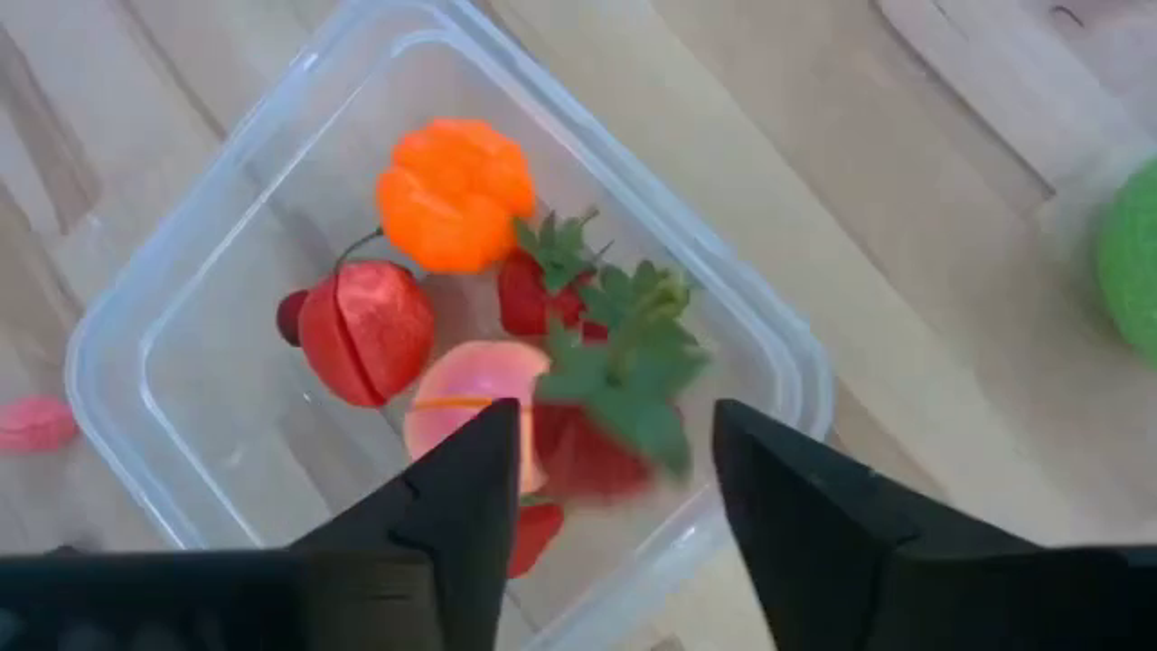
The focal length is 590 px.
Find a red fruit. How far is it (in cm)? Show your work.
Position in the image: (367, 315)
Edges: (315, 372), (420, 290)
Size in the image = √((420 - 315)² + (372 - 290)²) = 133 px
Real size ≈ 4.4 cm
Depth = focal length × real size / size in the image = 590 × 4.4 / 133 = 19.5 cm
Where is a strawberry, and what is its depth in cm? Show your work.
Position in the image: (545, 272)
Edges: (544, 334), (547, 215)
Size in the image = √((547 - 544)² + (334 - 215)²) = 119 px
Real size ≈ 3.9 cm
Depth = focal length × real size / size in the image = 590 × 3.9 / 119 = 19.3 cm
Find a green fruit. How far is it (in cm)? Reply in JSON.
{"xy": [1127, 252], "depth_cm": 15.8}
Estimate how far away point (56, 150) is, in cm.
26.4
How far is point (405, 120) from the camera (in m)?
0.231
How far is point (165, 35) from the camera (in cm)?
25.2
